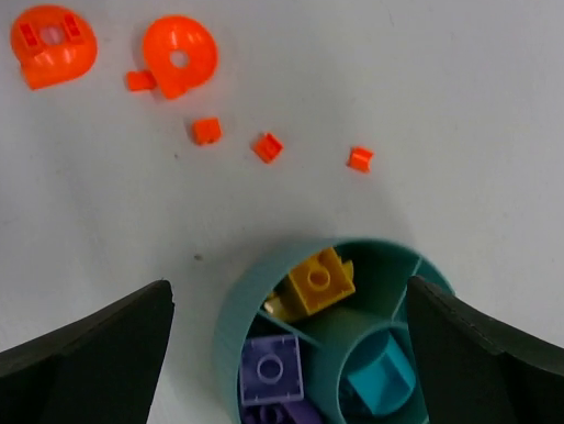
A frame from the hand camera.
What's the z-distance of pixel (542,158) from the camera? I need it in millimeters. 420
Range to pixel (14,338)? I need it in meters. 0.261
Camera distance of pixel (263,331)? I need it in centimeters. 23.1
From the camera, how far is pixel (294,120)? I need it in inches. 13.0
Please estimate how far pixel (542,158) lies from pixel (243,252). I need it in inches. 12.5
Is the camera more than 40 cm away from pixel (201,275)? No.
